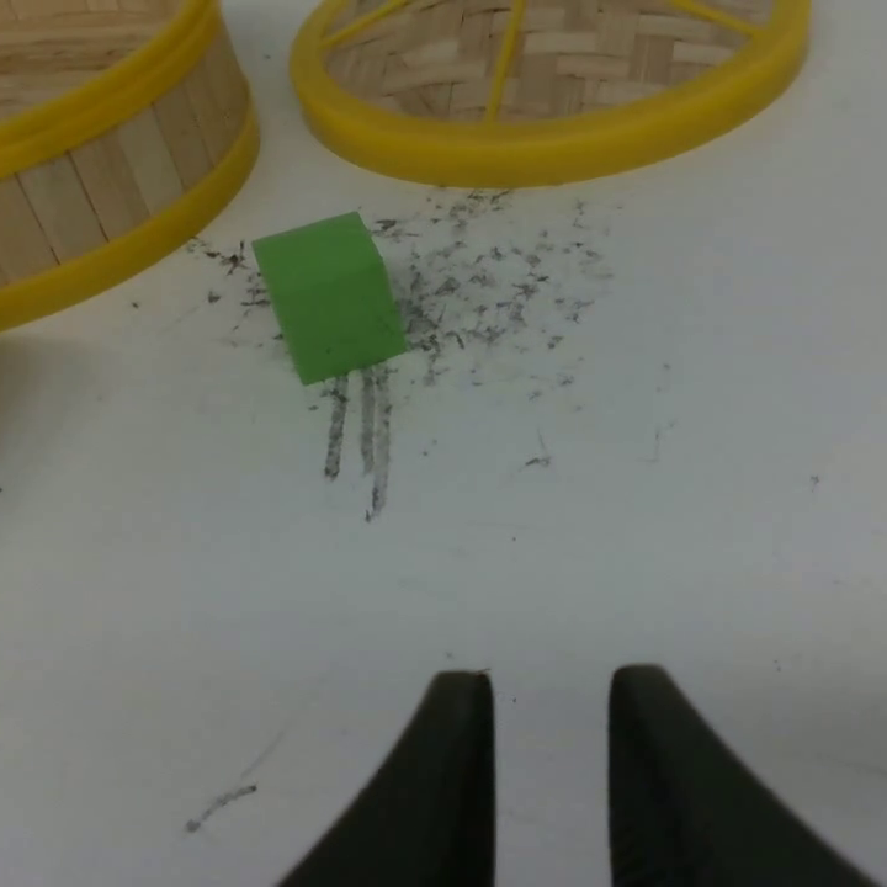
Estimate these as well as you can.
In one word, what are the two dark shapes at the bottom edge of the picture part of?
Gripper
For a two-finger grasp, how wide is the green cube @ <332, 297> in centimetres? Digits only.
4
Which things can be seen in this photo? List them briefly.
Green cube, bamboo steamer basket, woven lid, gripper fingers, white scuffed surface
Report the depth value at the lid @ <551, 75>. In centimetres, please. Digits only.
43
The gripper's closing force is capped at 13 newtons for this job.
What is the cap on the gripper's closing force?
13 newtons
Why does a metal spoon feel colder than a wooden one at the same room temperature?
Metal conducts heat away from your hand faster than wood does.
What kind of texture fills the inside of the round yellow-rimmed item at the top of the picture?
Woven bamboo strips
